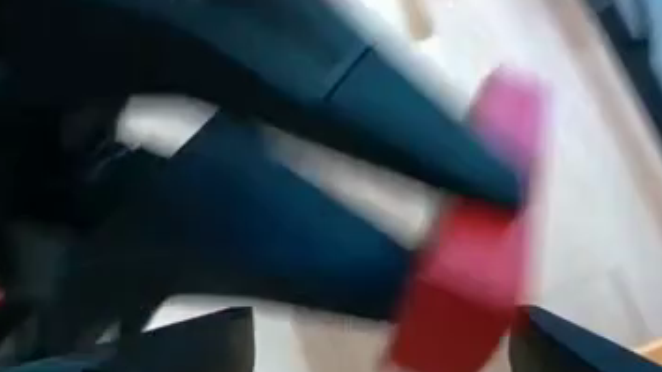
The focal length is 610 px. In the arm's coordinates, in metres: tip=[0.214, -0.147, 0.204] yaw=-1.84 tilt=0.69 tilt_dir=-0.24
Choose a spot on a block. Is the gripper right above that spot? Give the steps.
Block: at (455, 298)
Spot straight below the gripper: (381, 335)
Offset right in the image ≈ 0.010 m
Offset up in the image ≈ 0.002 m
Image right, in the arm's axes = (cos(yaw), sin(yaw)) = (cos(-1.84), sin(-1.84)) = (-0.266, -0.964)
Image up, in the arm's axes = (-sin(yaw), cos(yaw)) = (0.964, -0.266)
Move = offset right × image right + offset up × image up = 0.010 × (-0.266, -0.964) + 0.002 × (0.964, -0.266) = (-0.001, -0.010) m
Target = tip + move = (0.214, -0.147) + (-0.001, -0.010) = (0.213, -0.157) m
Length of the move = √((-0.001)² + (-0.010)²) = 0.010 m
Lined up (within 0.02 m)? 0.010 < 0.02, so yes
